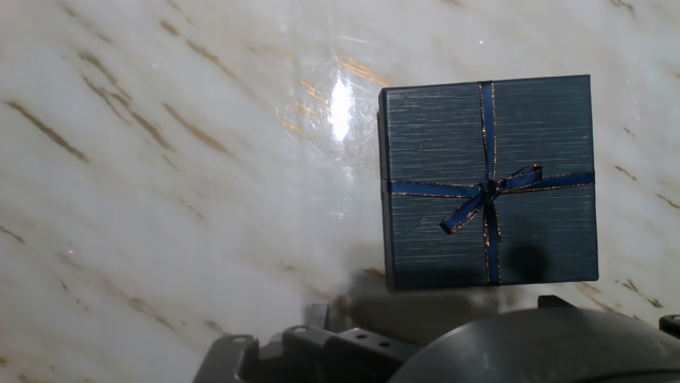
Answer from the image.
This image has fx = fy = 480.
* **the spot at (146,168) z-depth:** 43 cm.
* **the spot at (242,127) range from camera:** 43 cm.
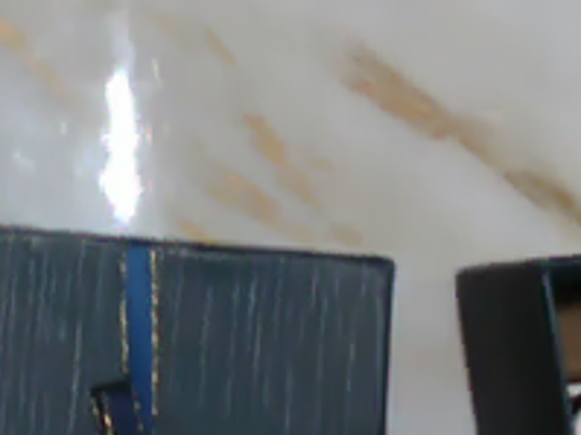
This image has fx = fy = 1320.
* **the spot at (351,185) z-depth:** 42 cm.
* **the spot at (404,389) range from camera:** 42 cm.
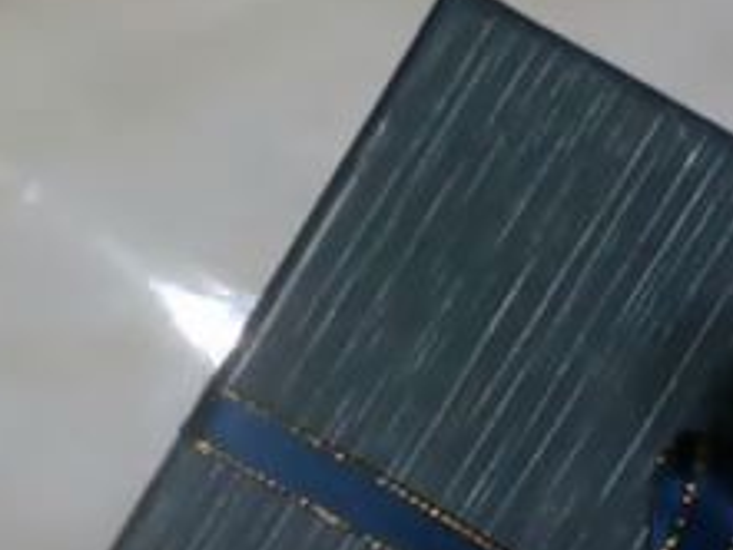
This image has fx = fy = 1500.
* **the spot at (426,64) z-depth:** 22 cm.
* **the spot at (548,475) range from camera:** 22 cm.
